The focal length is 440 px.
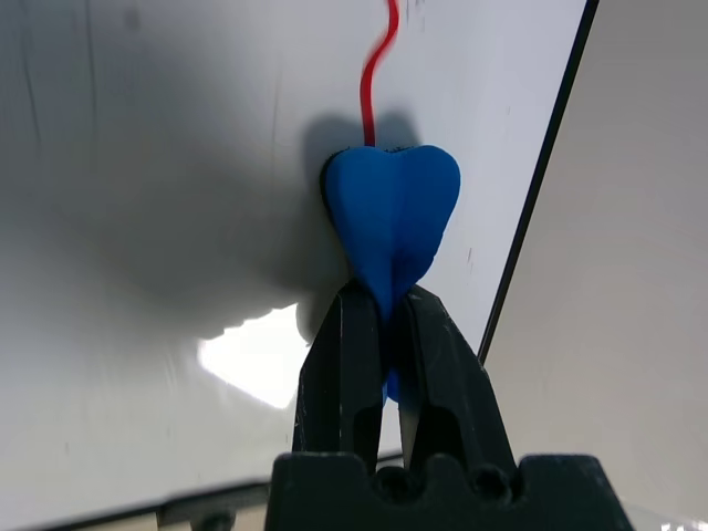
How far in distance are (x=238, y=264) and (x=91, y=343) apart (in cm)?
4.2

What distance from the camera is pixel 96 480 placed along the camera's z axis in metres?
0.12

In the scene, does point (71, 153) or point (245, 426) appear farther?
point (245, 426)

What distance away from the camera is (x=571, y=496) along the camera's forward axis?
61 millimetres

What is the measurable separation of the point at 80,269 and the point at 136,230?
0.02m

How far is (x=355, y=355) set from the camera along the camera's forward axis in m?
0.09

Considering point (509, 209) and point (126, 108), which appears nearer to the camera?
point (126, 108)

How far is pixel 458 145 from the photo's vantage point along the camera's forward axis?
138 mm

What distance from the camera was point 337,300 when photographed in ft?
0.35

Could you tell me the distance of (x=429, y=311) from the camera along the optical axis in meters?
0.10

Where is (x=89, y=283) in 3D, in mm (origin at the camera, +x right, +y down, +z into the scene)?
(-63, 4, 105)

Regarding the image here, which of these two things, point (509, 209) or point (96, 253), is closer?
point (96, 253)

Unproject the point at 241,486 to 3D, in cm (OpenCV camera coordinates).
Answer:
(-3.6, 7.5, 14.6)

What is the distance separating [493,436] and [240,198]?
0.266 feet

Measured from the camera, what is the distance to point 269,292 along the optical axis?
0.415 feet

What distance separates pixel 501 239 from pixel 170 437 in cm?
12.9

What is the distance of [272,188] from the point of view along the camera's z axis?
4.59 inches

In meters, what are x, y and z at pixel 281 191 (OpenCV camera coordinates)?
(-0.018, -0.020, 0.118)

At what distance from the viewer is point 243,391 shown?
134mm

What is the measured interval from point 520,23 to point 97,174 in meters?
0.13

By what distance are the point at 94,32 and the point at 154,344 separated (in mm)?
75
